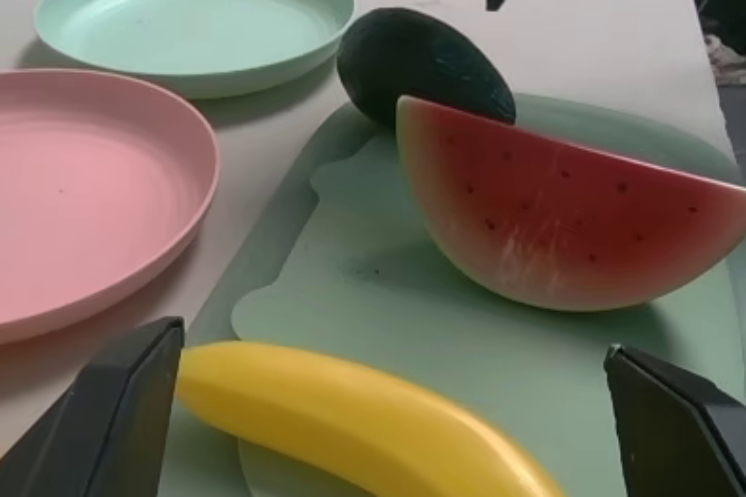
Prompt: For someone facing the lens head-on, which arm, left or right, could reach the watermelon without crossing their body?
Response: left

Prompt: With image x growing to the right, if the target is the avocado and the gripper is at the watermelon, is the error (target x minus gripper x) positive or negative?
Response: negative

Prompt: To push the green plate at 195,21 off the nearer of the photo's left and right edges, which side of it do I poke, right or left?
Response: right

